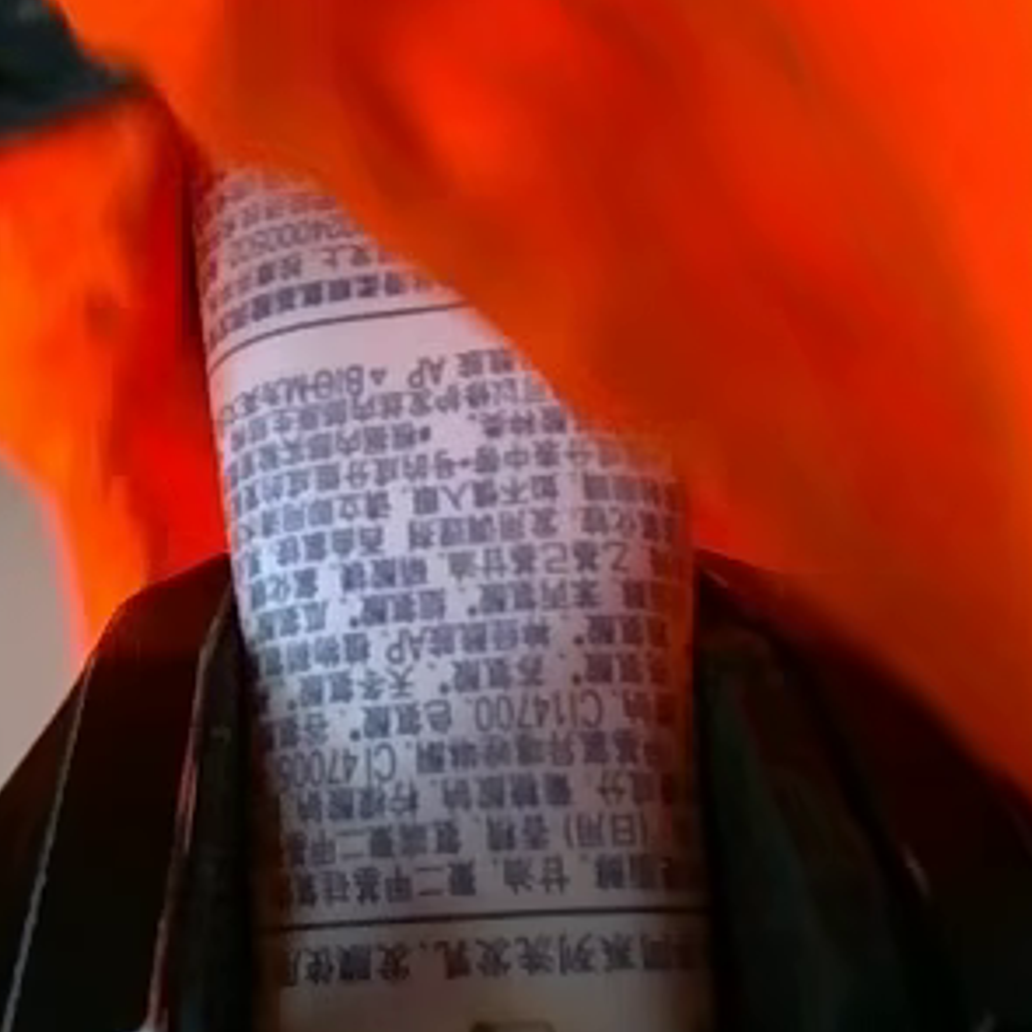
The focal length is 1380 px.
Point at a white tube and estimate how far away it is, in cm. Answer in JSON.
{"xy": [442, 690], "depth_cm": 7.3}
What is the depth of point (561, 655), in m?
0.074
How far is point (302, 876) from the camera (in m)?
0.073
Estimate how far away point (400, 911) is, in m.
0.070
